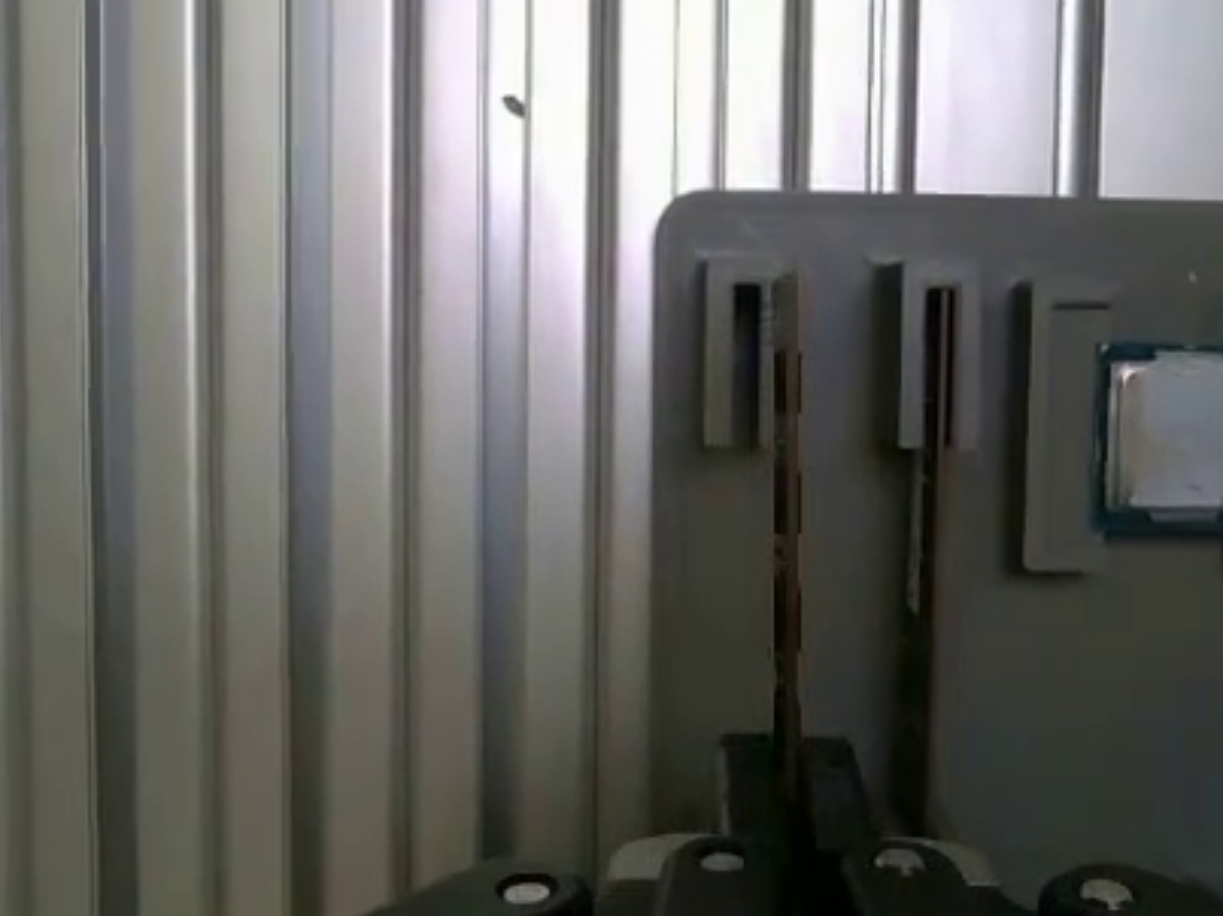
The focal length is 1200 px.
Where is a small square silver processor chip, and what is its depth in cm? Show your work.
Position in the image: (1185, 456)
Opposite edges: (1183, 525), (1188, 349)
Size in the image = √((1188 - 1183)² + (525 - 349)²) = 176 px
Real size ≈ 3.5 cm
Distance from the camera = focal length · real size / size in the image = 1200 · 3.5 / 176 = 23.9 cm
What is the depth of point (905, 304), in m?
0.220
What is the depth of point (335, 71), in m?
0.241
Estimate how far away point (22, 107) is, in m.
0.238
